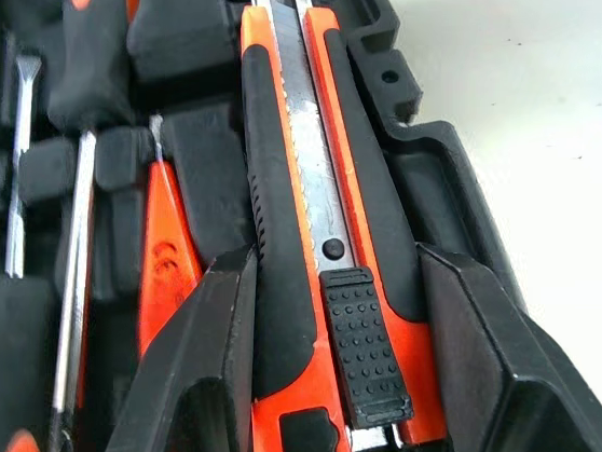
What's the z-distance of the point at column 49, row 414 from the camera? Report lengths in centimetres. The depth is 8.9 cm.
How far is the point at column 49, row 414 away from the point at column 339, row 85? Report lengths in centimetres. It comes to 10.7 cm.
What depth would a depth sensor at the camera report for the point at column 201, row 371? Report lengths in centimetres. Depth: 6.1 cm.
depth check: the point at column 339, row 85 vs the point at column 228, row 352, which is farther Farther: the point at column 339, row 85
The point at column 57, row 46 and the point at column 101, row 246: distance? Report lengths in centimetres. I get 8.6 cm.
